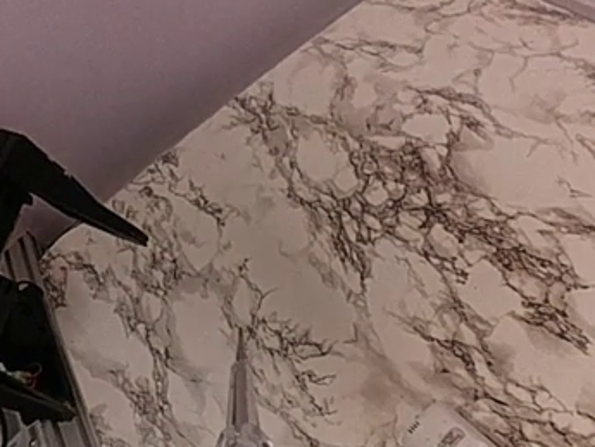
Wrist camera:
Prompt: Which one is deeper in the image, the point at x=485, y=228 or the point at x=26, y=100?
Response: the point at x=26, y=100

Prompt: What's the distance to the point at x=76, y=175 from the camera position? Answer in cm.
Response: 78.9cm

Prompt: What's the spatial distance between the point at x=26, y=100 and the point at x=485, y=228? Answer in cm.
Response: 56.8cm

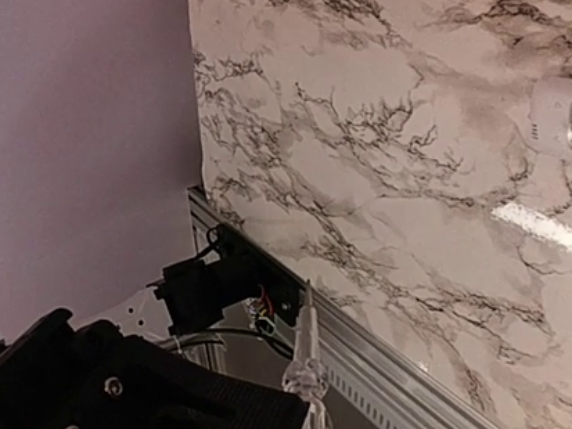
Prompt: Which one is deeper in the image, the point at x=115, y=269 or the point at x=376, y=15?
Response: the point at x=115, y=269

Prompt: What's the distance to the point at x=467, y=38 from the camera position? Answer in cm.
Response: 28.0cm

Prompt: What's the spatial distance between the point at x=467, y=38 and the point at x=376, y=15? Answer in cm.
Response: 8.5cm

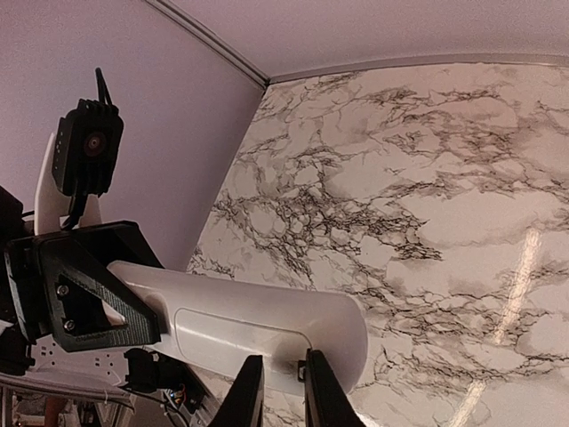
Prompt: Which one is deeper in the image, the point at x=148, y=204 or the point at x=308, y=31?
Response: the point at x=148, y=204

Prompt: What's the distance to the point at x=464, y=136 from the camera position? Answer in cm.
Response: 36.8cm

Prompt: What's the spatial distance between the point at x=310, y=257 and the point at x=200, y=163? Answer in cm.
Response: 43.2cm

